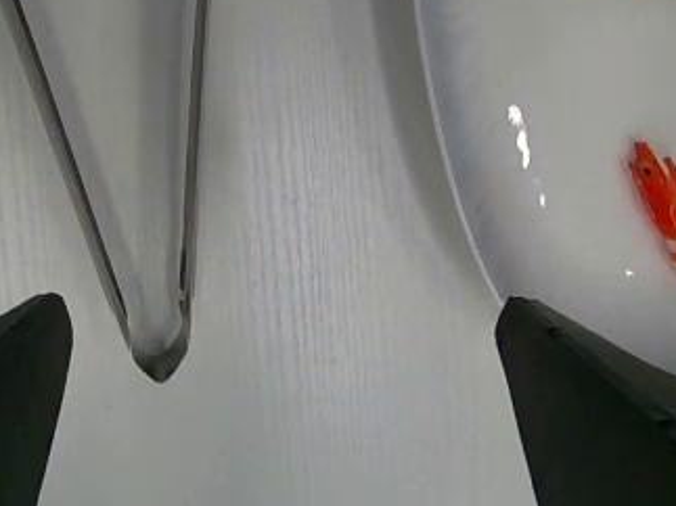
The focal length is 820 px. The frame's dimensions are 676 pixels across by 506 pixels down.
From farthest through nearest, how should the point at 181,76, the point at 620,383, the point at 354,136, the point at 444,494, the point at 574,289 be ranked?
the point at 444,494, the point at 574,289, the point at 354,136, the point at 181,76, the point at 620,383

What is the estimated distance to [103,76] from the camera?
0.286m

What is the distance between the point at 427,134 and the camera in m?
0.319

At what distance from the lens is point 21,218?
292mm

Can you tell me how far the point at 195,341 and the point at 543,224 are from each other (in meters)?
0.145

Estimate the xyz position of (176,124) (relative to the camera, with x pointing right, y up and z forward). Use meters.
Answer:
(-0.059, 0.048, 0.296)

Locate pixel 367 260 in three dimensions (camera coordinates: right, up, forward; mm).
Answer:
(11, -3, 326)

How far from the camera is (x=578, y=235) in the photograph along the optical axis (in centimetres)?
33.5

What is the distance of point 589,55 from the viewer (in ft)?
1.047

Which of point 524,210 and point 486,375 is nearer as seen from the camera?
point 524,210

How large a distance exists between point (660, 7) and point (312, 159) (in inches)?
5.91

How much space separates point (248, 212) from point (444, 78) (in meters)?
0.089

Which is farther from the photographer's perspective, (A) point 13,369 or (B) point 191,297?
(B) point 191,297

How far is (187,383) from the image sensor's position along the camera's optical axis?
1.057 feet

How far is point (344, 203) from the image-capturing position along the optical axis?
31.9 cm

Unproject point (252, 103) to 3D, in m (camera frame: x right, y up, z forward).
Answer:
(-0.032, 0.056, 0.301)

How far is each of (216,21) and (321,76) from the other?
0.044m

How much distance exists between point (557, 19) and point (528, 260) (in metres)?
0.094

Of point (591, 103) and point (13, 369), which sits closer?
point (13, 369)

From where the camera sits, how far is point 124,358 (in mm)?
314

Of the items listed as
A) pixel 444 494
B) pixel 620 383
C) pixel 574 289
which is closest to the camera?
pixel 620 383

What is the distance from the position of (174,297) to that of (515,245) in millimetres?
133

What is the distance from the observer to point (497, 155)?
1.031 feet
